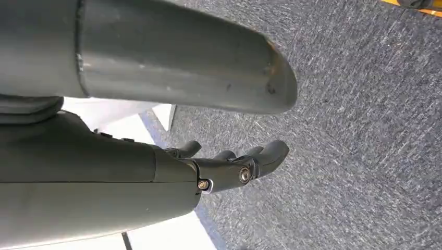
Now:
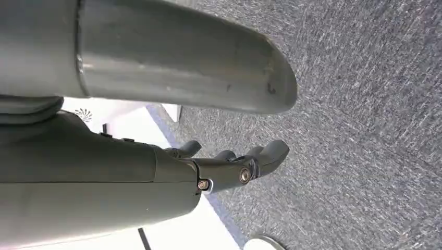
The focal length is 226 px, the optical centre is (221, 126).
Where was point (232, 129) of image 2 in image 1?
[221, 142]
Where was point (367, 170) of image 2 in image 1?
[349, 192]
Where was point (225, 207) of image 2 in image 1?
[211, 219]
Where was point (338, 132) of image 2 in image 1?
[323, 153]
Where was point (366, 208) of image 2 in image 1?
[347, 230]
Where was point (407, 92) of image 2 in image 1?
[387, 120]
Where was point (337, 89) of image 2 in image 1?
[323, 112]
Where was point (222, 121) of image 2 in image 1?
[213, 133]
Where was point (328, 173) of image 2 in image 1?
[312, 192]
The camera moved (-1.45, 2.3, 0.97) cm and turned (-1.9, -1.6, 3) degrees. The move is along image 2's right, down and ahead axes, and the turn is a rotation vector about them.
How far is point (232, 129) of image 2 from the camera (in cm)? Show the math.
Same point in image 1: (221, 142)
Lens distortion: small
Without the rotation = (221, 142) rotated by (1.9, 1.6, -3) degrees = (228, 134)
Shift in y = 134 - 129 = 5 px, too small to triangulate
Estimated depth ≈ 97.8 cm
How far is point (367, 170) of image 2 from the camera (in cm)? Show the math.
Same point in image 1: (349, 192)
Lens distortion: small
Without the rotation = (349, 192) rotated by (1.9, 1.6, -3) degrees = (359, 178)
Shift in x = 359 - 367 = -8 px, too small to triangulate
Estimated depth ≈ 57.0 cm
